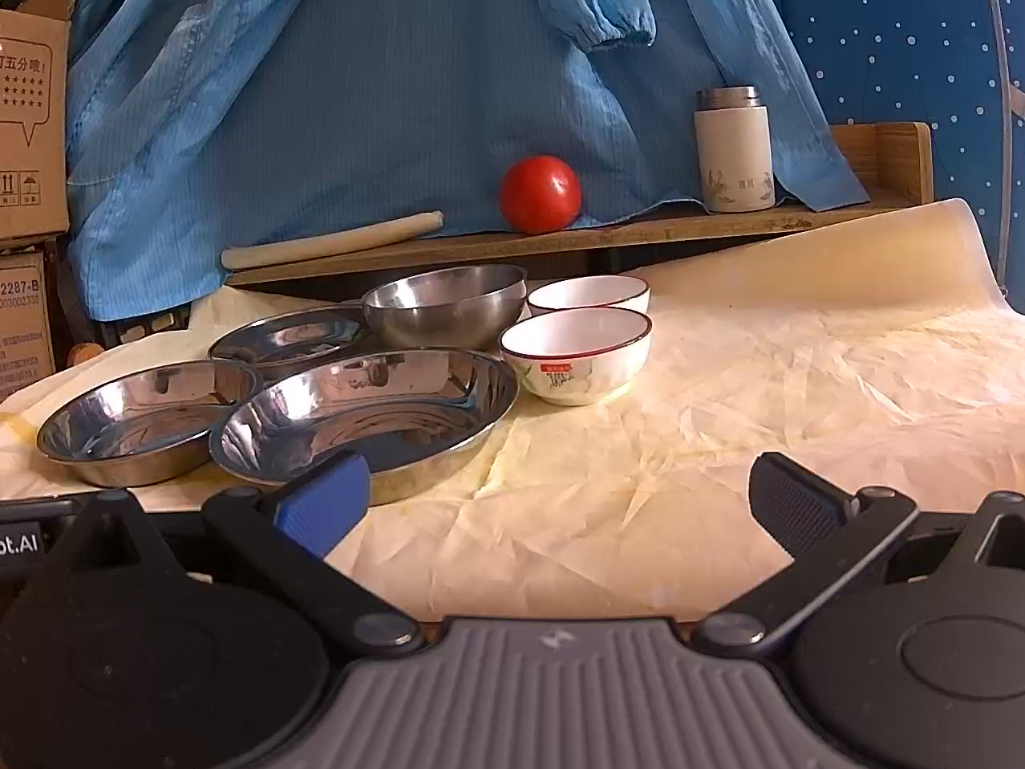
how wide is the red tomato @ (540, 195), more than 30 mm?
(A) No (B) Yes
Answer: B
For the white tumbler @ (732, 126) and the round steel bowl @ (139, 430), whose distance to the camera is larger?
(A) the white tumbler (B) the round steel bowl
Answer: A
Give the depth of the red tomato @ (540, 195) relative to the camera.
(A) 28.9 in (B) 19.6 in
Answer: B
